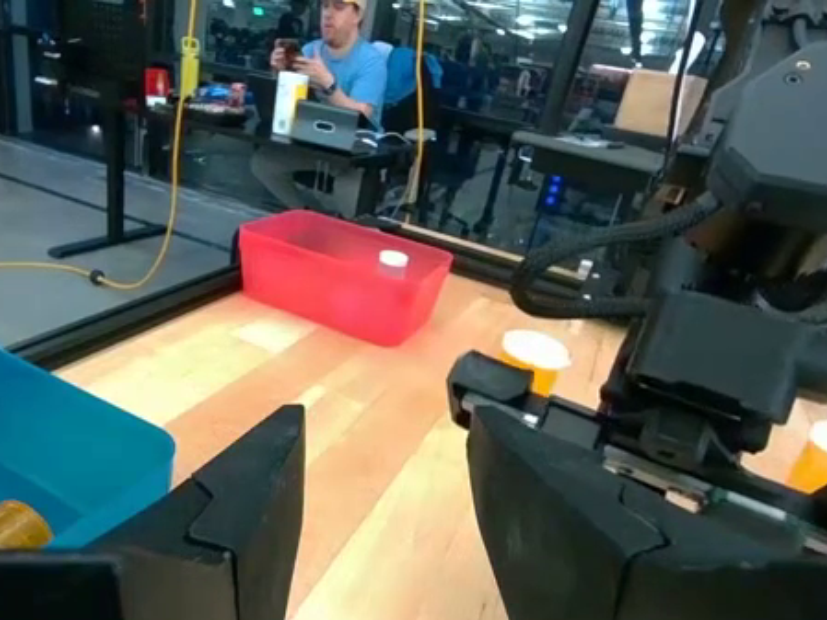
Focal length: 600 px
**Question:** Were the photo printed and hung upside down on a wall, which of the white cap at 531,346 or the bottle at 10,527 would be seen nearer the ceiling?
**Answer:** The bottle

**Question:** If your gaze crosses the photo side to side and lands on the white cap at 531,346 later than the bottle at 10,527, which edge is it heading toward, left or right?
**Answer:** Right

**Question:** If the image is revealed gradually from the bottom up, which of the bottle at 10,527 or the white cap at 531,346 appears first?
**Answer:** The bottle

